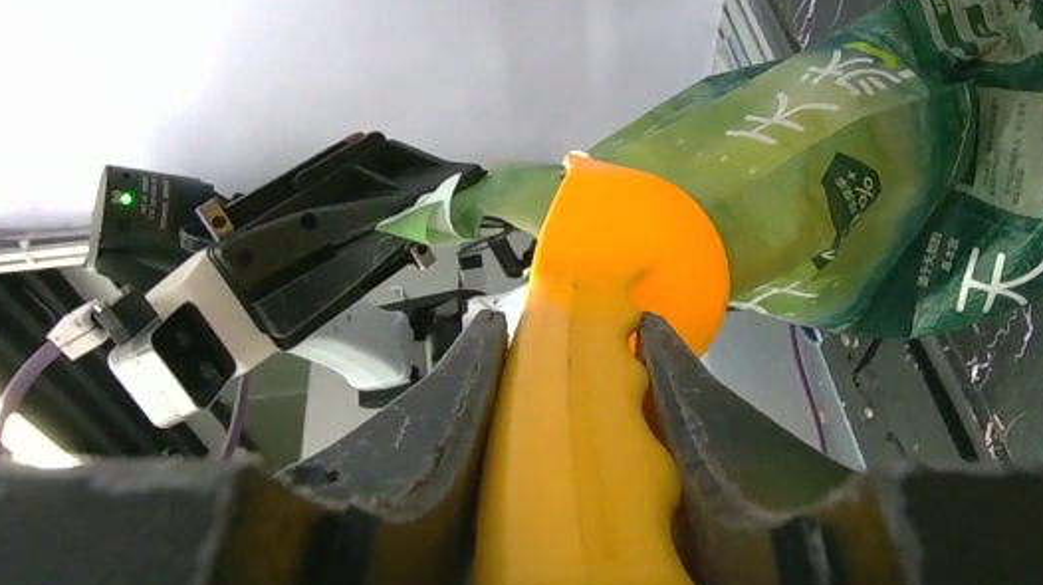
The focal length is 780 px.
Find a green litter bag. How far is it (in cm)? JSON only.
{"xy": [966, 157], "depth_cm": 28.7}
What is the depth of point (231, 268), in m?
0.350
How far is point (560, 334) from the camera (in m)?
0.124
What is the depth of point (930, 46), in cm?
27.8
